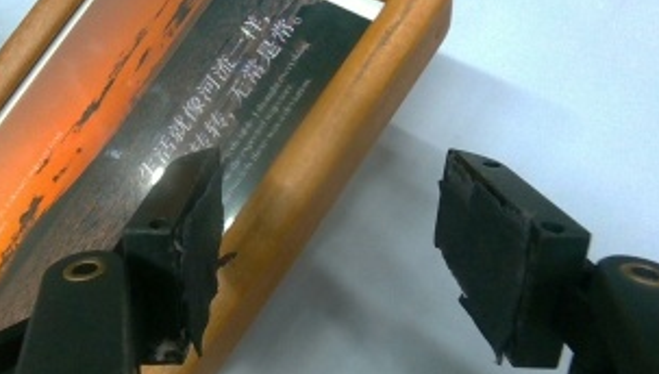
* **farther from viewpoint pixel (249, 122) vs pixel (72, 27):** pixel (72, 27)
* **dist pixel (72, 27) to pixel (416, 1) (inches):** 4.2
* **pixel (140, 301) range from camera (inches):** 2.7
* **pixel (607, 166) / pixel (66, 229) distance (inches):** 6.5
